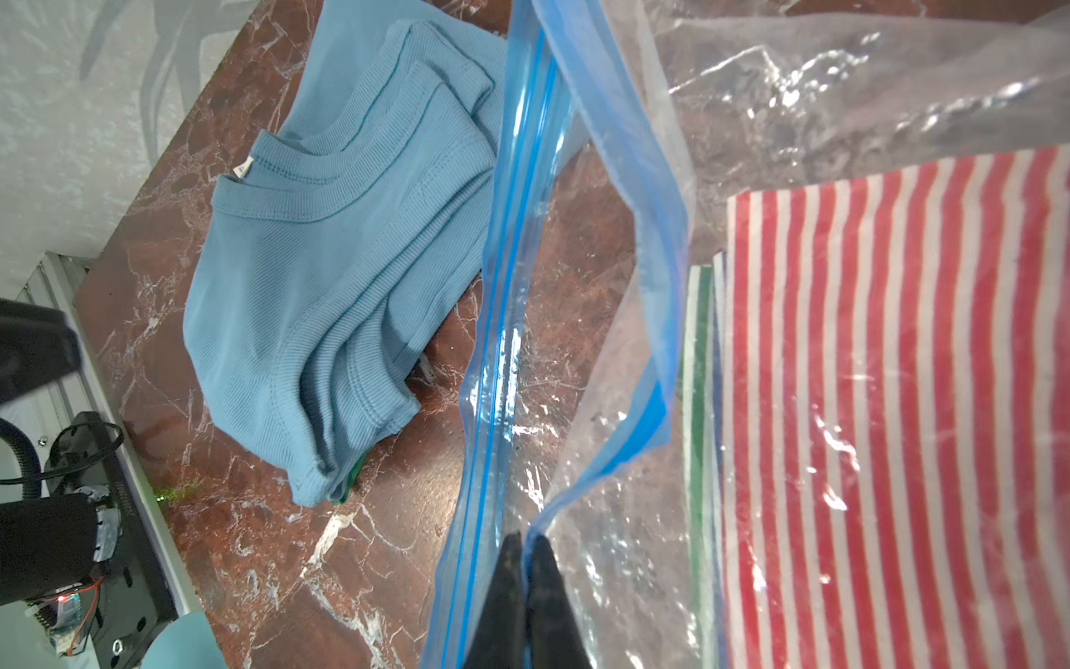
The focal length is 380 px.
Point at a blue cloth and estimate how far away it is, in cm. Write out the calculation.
Position in the image: (347, 235)
Edges: (216, 190), (460, 295)
Span in pixels = √((460 − 216)² + (295 − 190)²) = 266 px
Actual span ≈ 17.0 cm
Distance from the camera = focal length × actual span ÷ span in pixels = 380 × 17.0 ÷ 266 = 24.3 cm
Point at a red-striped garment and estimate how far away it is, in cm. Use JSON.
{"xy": [893, 556], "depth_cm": 13.2}
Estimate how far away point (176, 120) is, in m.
0.428
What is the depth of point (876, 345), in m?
0.139
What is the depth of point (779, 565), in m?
0.143
